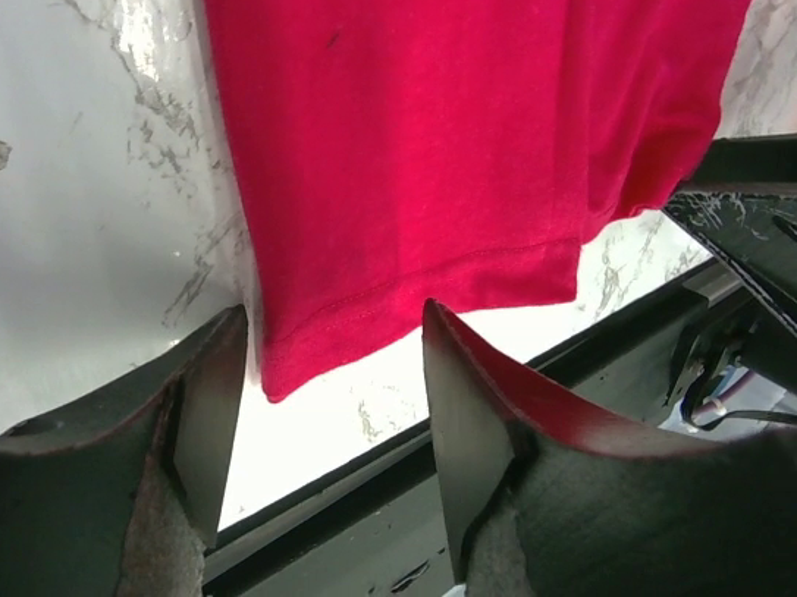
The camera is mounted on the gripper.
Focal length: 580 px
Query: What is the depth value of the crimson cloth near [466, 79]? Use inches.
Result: It's about 6.1 in away.
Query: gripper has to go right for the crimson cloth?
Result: yes
